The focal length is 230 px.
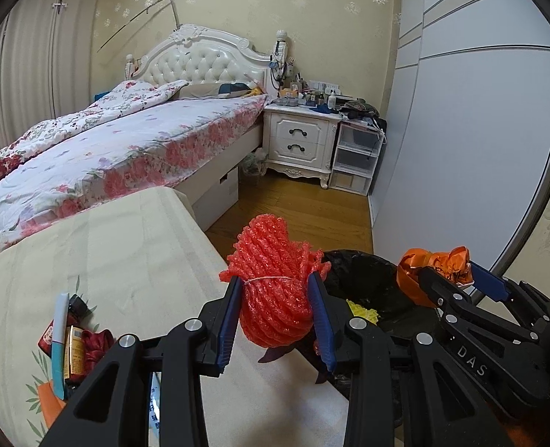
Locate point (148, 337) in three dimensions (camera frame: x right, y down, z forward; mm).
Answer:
(-103, 92, 147)

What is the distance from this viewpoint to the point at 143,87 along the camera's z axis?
1.60 m

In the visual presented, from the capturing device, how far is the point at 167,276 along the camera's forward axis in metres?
0.20

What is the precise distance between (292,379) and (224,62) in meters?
2.13

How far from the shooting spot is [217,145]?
0.99 meters

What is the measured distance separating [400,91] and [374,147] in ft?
1.52

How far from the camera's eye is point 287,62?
59.19 inches

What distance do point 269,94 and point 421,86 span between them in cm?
124.3

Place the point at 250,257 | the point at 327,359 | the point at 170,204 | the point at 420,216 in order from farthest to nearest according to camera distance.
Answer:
the point at 420,216
the point at 170,204
the point at 250,257
the point at 327,359

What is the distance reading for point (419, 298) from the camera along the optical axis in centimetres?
15.0

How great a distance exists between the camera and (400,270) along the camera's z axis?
153 mm

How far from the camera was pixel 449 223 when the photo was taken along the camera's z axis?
458 millimetres

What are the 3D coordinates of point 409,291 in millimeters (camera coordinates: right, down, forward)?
(109, 55, 155)

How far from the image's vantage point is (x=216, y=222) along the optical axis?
1.25 metres

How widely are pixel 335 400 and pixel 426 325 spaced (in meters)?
0.22

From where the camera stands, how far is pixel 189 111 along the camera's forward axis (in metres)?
1.02

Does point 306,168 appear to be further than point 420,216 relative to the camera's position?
Yes

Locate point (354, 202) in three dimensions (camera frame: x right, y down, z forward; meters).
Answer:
(0.567, -0.154, 1.559)

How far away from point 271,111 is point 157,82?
55.15 inches

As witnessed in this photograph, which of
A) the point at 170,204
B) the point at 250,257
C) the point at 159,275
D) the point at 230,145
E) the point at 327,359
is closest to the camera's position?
the point at 327,359

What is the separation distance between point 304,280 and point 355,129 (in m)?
1.55

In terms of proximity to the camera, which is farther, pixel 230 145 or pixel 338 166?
pixel 338 166

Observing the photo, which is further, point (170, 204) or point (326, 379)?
point (170, 204)
